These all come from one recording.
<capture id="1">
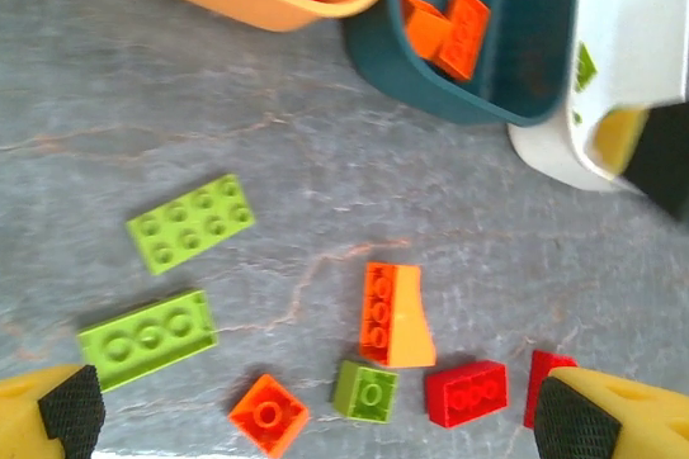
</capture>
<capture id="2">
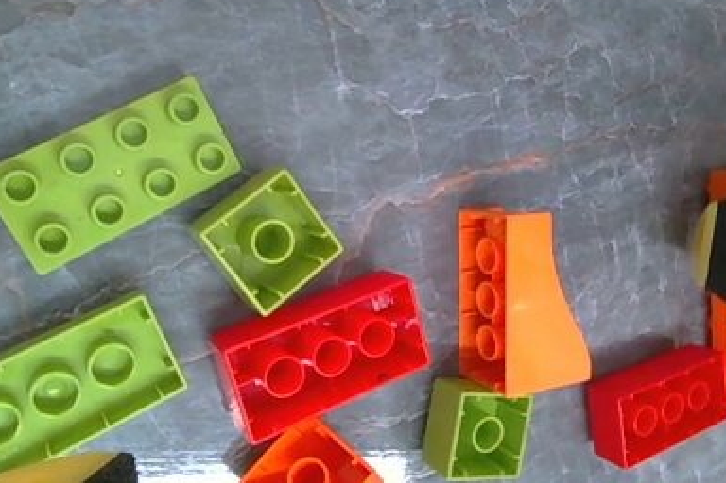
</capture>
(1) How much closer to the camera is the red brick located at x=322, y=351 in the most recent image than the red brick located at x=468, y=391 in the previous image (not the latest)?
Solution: 0.118 m
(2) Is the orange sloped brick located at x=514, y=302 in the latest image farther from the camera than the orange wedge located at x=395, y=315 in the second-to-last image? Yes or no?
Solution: no
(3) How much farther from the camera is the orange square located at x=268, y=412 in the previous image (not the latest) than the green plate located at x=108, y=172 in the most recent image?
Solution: 0.073 m
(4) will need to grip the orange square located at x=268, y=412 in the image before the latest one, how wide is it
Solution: 0.037 m
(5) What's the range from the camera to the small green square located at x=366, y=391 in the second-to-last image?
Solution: 0.307 m
